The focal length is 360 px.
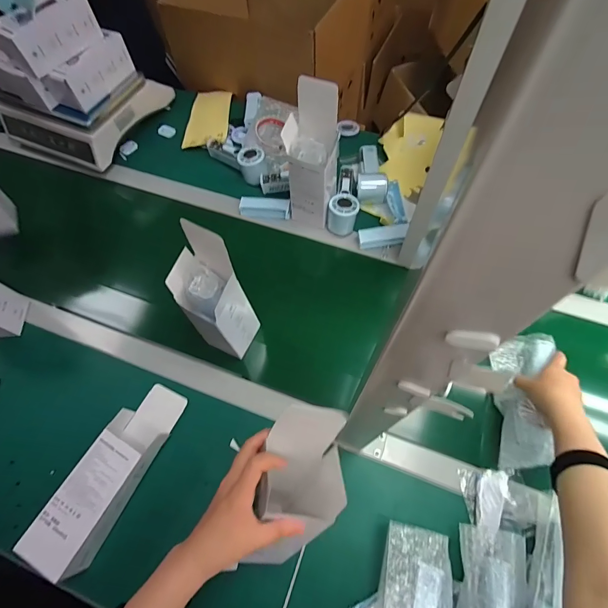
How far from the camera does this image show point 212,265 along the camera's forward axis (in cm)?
51.3

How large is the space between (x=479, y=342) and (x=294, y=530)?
1.024 ft

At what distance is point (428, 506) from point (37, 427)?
60.5 cm

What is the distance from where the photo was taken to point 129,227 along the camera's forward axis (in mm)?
1035

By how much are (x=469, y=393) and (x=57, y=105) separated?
3.175 ft

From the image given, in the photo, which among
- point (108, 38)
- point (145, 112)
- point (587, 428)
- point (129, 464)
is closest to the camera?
point (587, 428)

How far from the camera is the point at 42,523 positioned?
0.447 metres

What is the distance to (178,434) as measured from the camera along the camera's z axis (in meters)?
0.567

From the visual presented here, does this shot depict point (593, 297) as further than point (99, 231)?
No

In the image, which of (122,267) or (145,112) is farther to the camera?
(122,267)

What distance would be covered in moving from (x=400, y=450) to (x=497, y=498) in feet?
0.450

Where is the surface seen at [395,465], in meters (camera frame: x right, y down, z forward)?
(0.135, 0.239, 0.531)

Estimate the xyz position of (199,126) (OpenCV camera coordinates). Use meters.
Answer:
(-0.248, -0.422, 0.853)

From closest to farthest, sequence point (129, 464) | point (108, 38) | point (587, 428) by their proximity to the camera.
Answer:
point (587, 428) → point (129, 464) → point (108, 38)

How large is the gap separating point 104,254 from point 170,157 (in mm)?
351

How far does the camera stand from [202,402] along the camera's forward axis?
591 mm

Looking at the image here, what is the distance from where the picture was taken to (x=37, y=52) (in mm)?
639

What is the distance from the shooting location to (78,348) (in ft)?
2.029

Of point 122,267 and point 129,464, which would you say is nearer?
point 129,464

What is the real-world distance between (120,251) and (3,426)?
578 millimetres

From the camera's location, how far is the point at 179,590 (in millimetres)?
326

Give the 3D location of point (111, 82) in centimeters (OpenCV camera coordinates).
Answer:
(-40.1, -46.1, 74.8)

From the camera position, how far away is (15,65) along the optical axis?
67.4 centimetres
